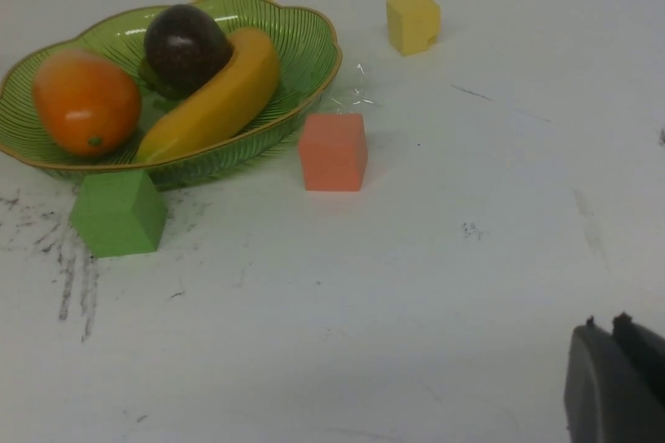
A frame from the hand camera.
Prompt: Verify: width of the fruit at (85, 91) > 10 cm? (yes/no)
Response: No

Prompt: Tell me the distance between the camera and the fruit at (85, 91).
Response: 35.7 cm

